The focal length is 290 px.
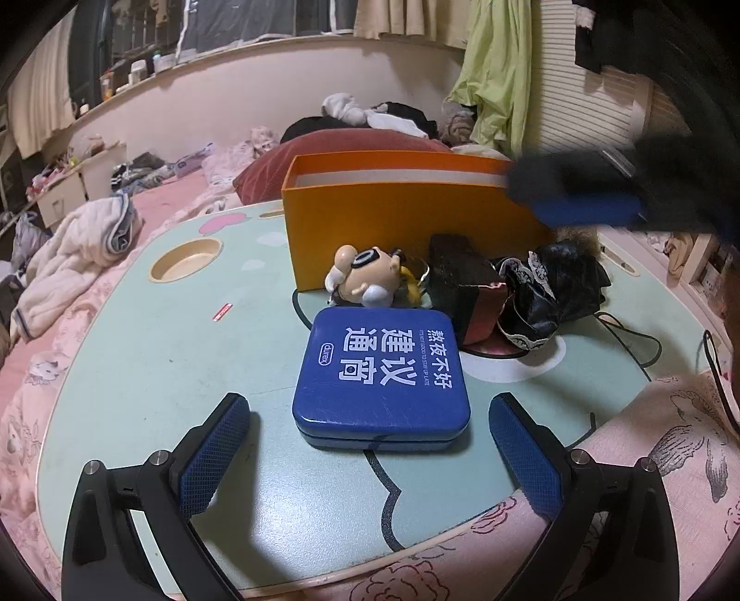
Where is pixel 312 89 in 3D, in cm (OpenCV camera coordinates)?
(-26.4, -105.0, 100.5)

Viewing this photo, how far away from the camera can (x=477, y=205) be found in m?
0.153

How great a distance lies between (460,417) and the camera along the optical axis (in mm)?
91

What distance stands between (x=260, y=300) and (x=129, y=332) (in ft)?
0.342

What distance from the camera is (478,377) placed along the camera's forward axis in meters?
0.129

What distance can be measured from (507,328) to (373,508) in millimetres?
105

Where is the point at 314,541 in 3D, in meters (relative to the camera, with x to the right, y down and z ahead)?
(-0.019, 0.077, 0.074)

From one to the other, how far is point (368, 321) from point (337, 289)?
0.035 metres

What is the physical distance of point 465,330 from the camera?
13.4 centimetres

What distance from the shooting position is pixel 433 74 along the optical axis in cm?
101.9

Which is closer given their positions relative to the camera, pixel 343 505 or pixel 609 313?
pixel 343 505

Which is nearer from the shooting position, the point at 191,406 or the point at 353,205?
the point at 191,406

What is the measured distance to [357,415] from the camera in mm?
91

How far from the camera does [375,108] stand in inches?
39.90

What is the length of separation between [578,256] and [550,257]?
2.0cm

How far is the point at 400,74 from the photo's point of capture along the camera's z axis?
3.315 feet

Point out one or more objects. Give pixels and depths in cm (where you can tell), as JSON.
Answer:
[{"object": "orange box", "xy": [407, 231], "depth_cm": 16.1}, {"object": "dark pouch", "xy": [462, 277], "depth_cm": 12.4}, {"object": "pale green lap table", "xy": [161, 351], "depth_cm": 13.7}, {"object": "blue tin", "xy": [381, 377], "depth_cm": 10.3}, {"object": "black cable", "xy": [648, 341]}]

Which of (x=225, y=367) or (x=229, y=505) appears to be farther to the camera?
(x=225, y=367)
